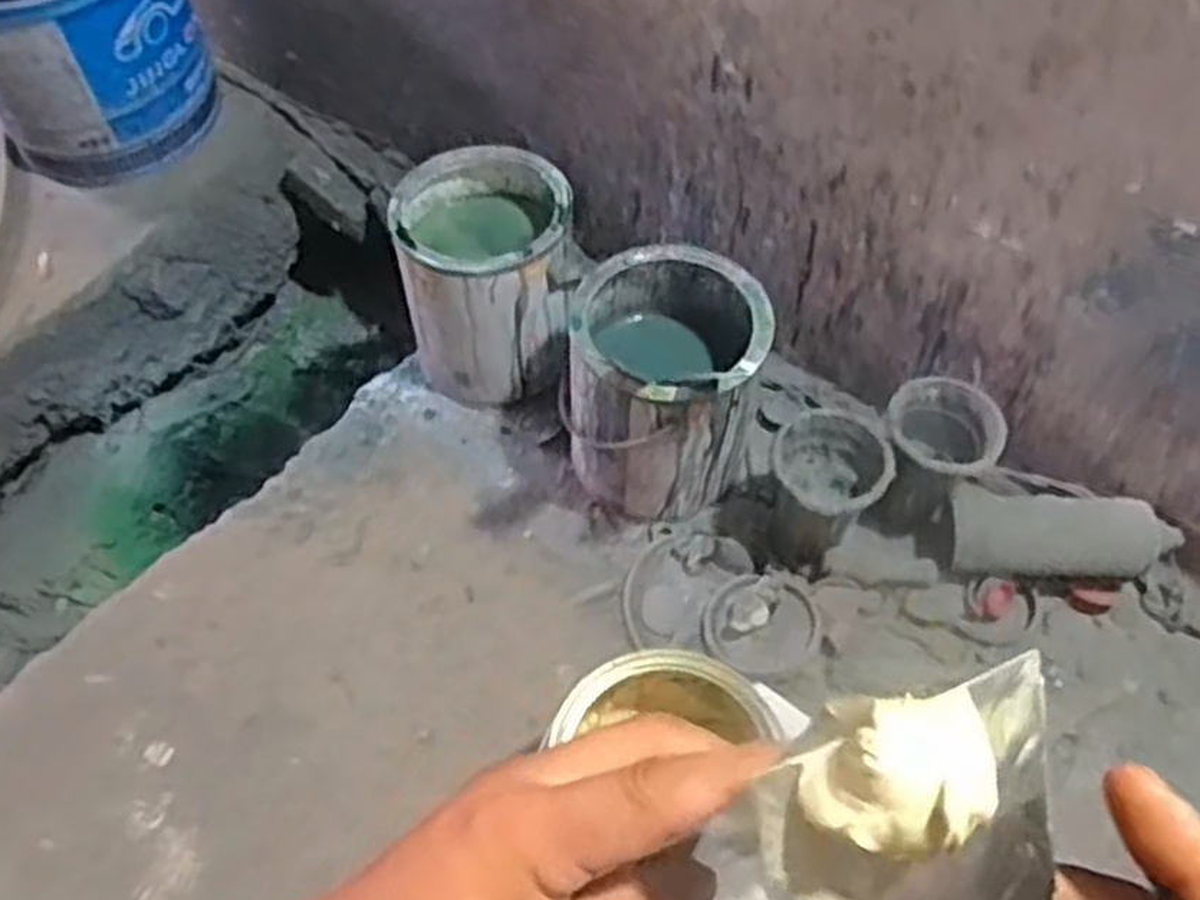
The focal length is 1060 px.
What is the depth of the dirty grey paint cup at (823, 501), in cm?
90.9
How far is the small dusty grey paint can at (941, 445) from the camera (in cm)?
92.9
